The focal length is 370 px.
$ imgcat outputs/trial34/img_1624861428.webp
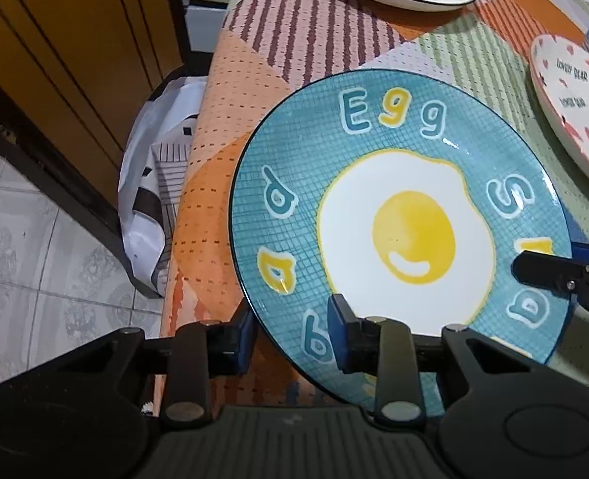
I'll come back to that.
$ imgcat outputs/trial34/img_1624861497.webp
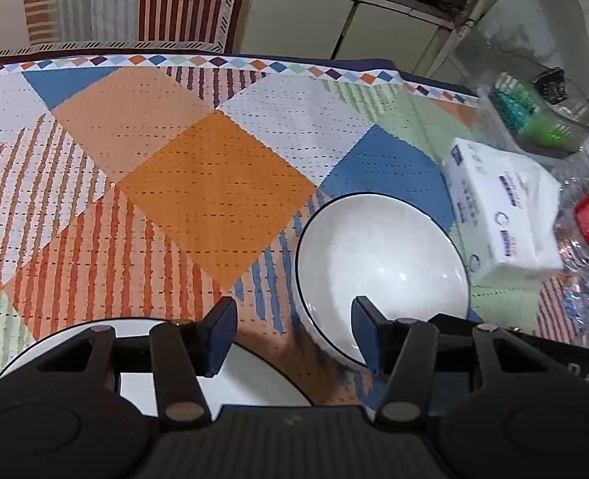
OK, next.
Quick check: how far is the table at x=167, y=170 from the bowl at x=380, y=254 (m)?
Approx. 0.180 metres

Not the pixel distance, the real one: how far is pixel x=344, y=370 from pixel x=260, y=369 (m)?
Approx. 0.083 metres

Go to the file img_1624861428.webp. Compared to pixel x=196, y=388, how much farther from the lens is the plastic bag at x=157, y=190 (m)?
Approx. 0.398 metres

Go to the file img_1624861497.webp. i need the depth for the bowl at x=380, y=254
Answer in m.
Approx. 0.262 metres

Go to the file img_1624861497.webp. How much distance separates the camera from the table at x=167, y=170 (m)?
Approx. 0.287 metres

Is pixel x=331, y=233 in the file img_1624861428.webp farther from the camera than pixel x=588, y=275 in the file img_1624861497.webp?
No

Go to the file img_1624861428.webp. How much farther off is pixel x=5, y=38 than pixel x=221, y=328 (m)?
Approx. 0.102 metres

